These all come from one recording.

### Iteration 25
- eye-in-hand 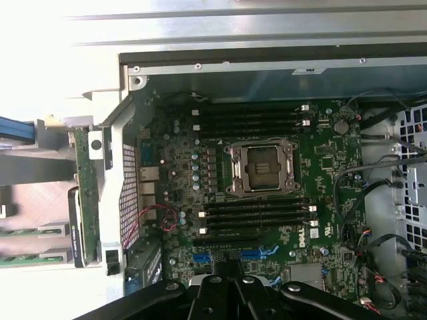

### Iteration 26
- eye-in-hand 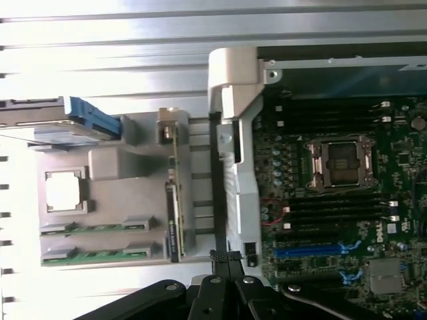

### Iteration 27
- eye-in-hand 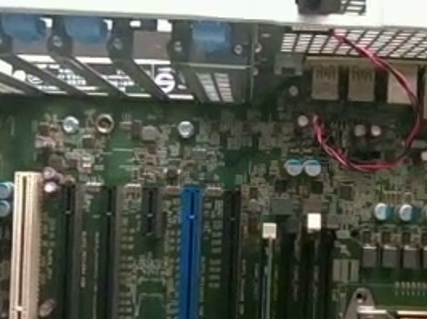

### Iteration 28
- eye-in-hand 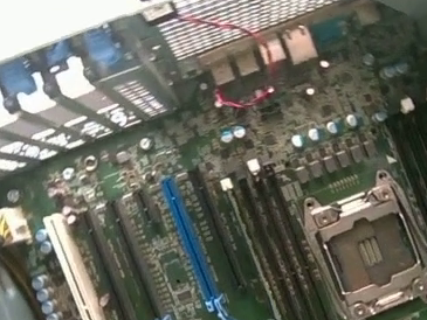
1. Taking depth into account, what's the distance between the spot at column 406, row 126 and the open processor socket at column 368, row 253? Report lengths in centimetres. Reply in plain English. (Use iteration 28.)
The spot at column 406, row 126 and the open processor socket at column 368, row 253 sit about 10 centimetres from each other.
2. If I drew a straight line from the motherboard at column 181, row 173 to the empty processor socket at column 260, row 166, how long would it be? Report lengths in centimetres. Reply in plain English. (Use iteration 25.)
The empty processor socket at column 260, row 166 lies at a distance from the motherboard at column 181, row 173 of about 11 centimetres.
